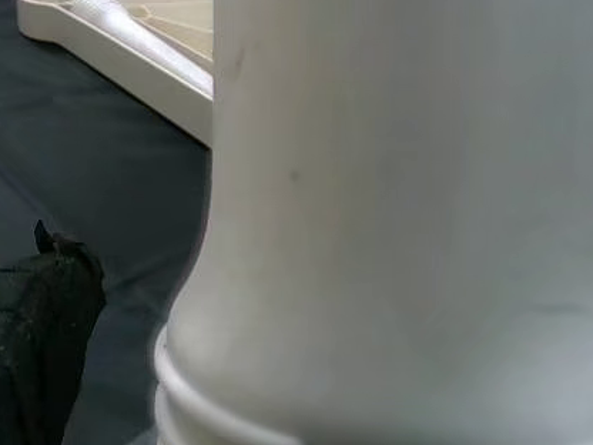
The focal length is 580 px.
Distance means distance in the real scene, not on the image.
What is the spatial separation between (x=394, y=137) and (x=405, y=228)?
1.2cm

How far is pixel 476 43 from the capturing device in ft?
0.24

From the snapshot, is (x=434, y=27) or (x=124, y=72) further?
(x=124, y=72)

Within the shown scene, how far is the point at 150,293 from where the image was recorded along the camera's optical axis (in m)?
0.28

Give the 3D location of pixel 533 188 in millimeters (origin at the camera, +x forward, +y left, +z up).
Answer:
(80, -32, 5)

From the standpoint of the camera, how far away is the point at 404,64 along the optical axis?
0.238 ft

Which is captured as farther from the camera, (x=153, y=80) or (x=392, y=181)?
(x=153, y=80)

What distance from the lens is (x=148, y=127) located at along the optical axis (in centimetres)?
41.6

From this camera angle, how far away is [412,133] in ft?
0.24

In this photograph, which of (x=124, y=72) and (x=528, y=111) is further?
(x=124, y=72)

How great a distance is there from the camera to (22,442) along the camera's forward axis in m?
0.07

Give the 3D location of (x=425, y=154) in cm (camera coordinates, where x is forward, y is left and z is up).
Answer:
(7.5, -1.6, 0.9)

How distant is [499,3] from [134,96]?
16.43 inches

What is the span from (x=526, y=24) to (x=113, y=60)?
441 millimetres

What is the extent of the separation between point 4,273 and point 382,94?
0.191 feet

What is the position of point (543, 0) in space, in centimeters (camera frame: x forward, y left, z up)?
(7.4, -3.1, 2.8)

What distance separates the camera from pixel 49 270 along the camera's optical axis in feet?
0.27

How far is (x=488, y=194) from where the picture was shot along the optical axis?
0.08m

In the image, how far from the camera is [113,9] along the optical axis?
0.49 meters

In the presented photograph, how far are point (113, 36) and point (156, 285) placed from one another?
0.27 m

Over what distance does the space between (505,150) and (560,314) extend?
2.6cm
